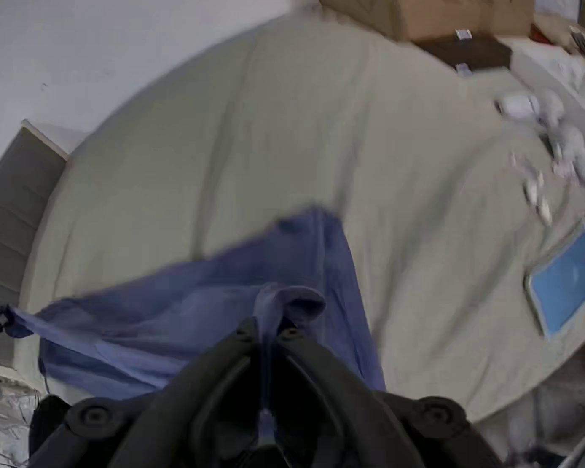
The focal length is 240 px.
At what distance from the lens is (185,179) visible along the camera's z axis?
1.237 feet

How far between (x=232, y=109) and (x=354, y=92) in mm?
248

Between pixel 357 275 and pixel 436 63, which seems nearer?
pixel 357 275

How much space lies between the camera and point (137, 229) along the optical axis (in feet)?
1.178

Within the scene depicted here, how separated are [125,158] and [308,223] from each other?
1.785ft

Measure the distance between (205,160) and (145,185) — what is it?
0.149 m

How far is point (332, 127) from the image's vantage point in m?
0.341

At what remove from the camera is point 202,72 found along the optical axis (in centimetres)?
63.3

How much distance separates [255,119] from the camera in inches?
15.82

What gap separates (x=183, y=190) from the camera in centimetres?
36.5

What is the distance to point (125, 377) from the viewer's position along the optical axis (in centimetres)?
24.0

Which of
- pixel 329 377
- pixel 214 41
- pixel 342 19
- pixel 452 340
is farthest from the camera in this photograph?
pixel 214 41

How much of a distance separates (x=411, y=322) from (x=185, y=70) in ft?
3.386

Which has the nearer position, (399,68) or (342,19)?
(399,68)

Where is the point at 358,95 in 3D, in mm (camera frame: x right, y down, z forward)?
(121, -239, 364)

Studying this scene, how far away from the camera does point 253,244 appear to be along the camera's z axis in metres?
0.284

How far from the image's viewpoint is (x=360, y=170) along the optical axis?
0.960 feet

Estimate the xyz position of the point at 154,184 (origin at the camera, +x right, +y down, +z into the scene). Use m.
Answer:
(-0.265, -0.094, 0.401)

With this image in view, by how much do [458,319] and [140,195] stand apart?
0.529 meters

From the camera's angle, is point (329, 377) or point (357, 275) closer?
point (329, 377)

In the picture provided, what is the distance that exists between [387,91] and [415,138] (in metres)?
0.129

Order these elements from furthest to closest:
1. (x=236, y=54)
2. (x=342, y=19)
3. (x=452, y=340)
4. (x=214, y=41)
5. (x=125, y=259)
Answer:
(x=214, y=41), (x=236, y=54), (x=342, y=19), (x=125, y=259), (x=452, y=340)

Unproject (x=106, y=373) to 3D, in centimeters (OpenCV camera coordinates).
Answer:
(-27.2, 22.0, 24.7)
